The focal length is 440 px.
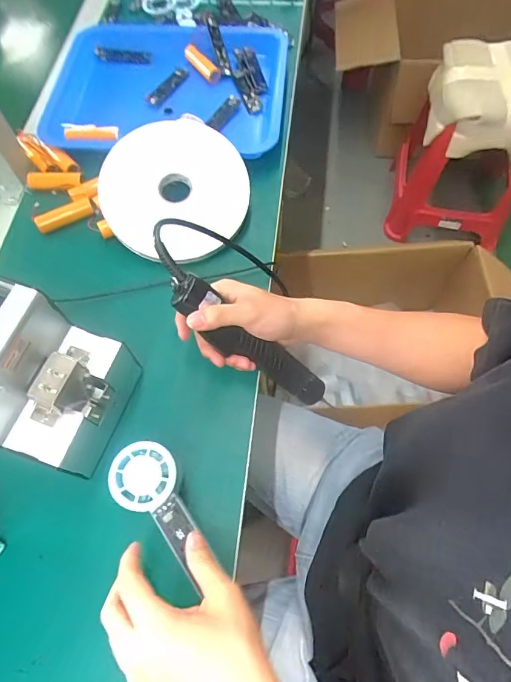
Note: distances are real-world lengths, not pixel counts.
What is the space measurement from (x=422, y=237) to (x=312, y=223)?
36.8 cm

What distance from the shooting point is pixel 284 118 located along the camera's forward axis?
589 millimetres

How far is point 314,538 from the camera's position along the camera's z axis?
564 mm

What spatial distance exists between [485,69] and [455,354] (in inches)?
39.07

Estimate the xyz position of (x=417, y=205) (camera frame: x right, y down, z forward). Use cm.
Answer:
(51.5, -43.2, 139.0)

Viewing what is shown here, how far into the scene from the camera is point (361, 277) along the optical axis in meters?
1.074

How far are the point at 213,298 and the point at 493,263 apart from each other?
0.884 m

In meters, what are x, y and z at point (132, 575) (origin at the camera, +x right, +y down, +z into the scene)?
(-0.092, 0.175, 0.326)

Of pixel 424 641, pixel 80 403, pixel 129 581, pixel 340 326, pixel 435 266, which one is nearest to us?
pixel 424 641

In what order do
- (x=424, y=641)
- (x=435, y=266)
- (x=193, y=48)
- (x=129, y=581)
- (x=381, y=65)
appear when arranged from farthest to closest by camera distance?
(x=381, y=65), (x=435, y=266), (x=193, y=48), (x=129, y=581), (x=424, y=641)

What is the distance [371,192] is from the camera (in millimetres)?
1479

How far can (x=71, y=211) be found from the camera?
56.0cm

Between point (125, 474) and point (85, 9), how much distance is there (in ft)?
2.684

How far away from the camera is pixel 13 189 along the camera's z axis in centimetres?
58.7

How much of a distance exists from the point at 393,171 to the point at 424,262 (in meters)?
0.744

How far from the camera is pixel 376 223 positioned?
1497 mm

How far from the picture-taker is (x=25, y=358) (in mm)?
387

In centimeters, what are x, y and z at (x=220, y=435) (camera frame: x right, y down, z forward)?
(-3.8, 10.1, 46.4)

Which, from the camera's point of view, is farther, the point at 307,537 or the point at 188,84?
the point at 188,84

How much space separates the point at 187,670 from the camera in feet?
0.936

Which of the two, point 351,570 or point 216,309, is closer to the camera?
point 216,309

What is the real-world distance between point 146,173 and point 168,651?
1.598 feet

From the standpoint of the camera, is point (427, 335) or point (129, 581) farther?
point (427, 335)
